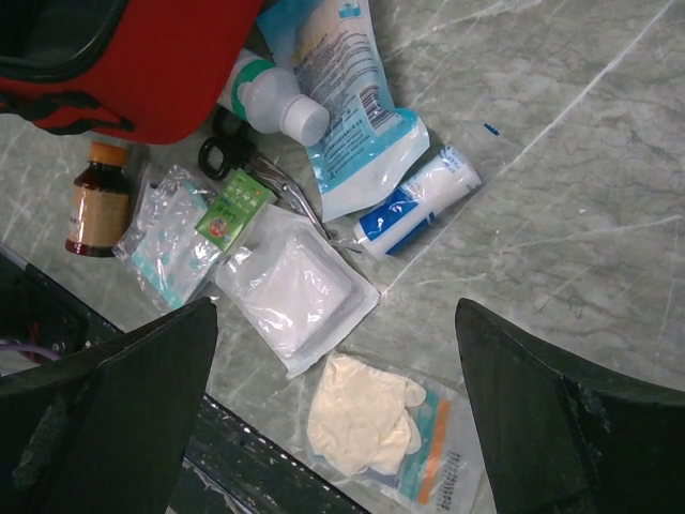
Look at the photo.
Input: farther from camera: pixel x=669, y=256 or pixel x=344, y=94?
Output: Pixel x=344, y=94
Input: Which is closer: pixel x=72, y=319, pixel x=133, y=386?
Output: Pixel x=133, y=386
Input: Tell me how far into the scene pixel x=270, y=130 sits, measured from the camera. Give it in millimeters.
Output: Approx. 288mm
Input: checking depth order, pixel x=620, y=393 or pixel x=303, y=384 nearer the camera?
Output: Pixel x=620, y=393
